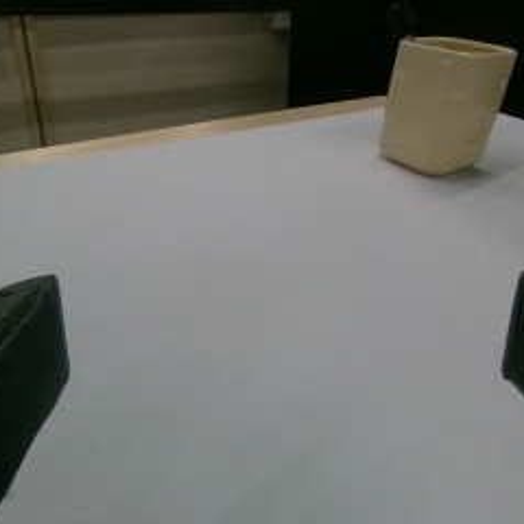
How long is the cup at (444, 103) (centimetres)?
13.7
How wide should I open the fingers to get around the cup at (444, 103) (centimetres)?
9.7
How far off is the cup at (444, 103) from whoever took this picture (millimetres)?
403
